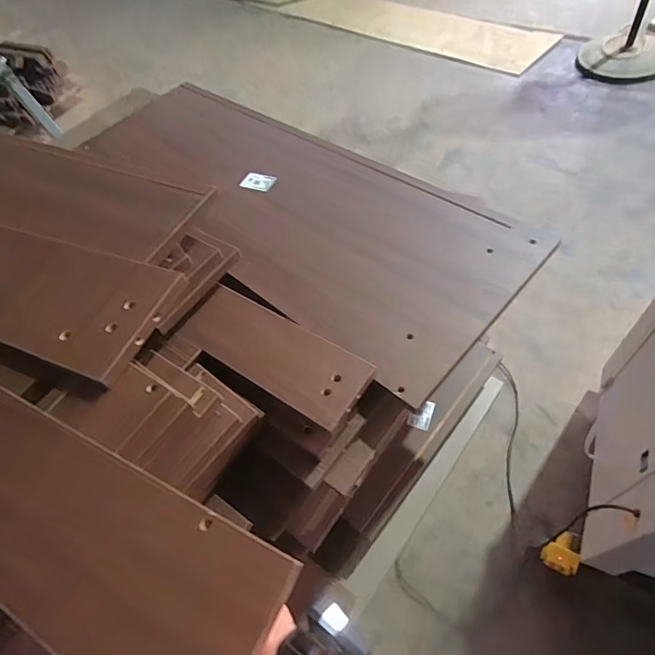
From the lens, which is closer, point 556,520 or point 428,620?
point 428,620

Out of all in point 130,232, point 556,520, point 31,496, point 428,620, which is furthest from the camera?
point 556,520

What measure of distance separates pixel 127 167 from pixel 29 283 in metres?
0.46

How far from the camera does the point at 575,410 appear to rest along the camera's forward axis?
129.9 centimetres

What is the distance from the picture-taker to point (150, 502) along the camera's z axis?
0.37 m

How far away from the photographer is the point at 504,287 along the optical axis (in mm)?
618

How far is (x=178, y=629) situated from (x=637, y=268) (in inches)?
71.94

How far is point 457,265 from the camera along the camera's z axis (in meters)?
0.65

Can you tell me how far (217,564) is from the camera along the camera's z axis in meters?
0.33

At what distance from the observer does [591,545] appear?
1008 mm

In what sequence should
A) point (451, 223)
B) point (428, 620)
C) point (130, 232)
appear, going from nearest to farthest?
1. point (130, 232)
2. point (451, 223)
3. point (428, 620)

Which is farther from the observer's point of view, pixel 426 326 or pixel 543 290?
pixel 543 290

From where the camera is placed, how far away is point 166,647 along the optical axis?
0.981 feet

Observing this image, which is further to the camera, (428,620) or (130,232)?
(428,620)

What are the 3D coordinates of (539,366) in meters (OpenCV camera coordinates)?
(0.686, 0.127, 1.435)

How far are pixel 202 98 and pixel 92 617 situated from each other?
3.430 ft

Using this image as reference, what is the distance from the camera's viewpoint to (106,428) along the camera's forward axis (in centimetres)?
43.1

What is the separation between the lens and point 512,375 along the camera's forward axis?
4.647ft

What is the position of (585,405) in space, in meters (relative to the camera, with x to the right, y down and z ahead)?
(0.757, 0.228, 1.297)

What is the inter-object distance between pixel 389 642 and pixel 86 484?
94.6cm

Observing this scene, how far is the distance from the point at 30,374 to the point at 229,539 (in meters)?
0.30

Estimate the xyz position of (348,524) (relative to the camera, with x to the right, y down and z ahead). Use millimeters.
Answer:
(37, 343, 772)

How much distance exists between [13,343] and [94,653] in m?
0.33
